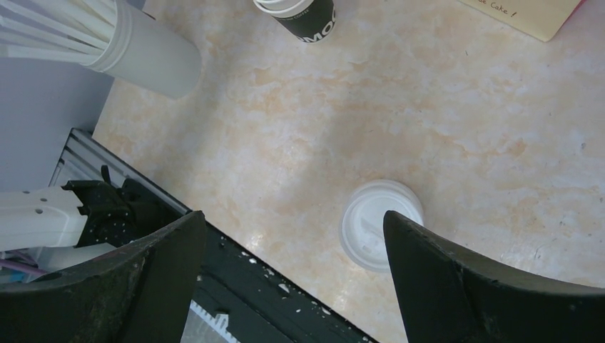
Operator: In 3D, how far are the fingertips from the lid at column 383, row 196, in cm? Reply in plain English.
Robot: Distance from the claw tips to the lid at column 383, row 196 is estimated at 21.2 centimeters.
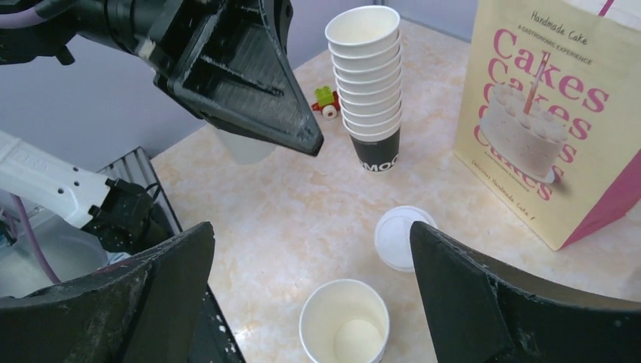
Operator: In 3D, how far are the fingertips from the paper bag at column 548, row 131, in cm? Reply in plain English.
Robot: Distance from the claw tips to the paper bag at column 548, row 131 is estimated at 32.2 centimeters.
